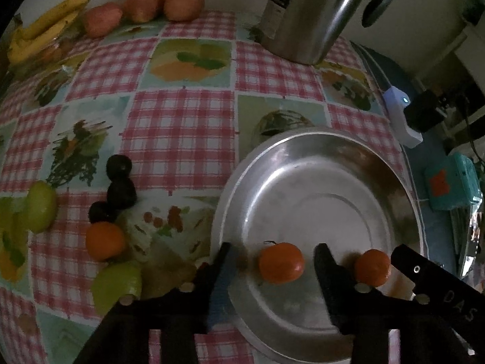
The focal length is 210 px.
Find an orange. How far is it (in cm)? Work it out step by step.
Location: (281, 262)
Endpoints: (258, 269), (304, 258)
Size in the image = √((304 − 258)² + (269 − 258)²) = 47 px
True size ≈ 3.7 cm
Depth = focal length × true size ÷ size in the image = 210 × 3.7 ÷ 47 = 16.5 cm
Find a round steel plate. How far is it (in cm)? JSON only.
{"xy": [337, 164], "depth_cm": 22.8}
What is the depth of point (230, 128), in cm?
21.1
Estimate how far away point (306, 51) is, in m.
0.265
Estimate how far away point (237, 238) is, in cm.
17.0
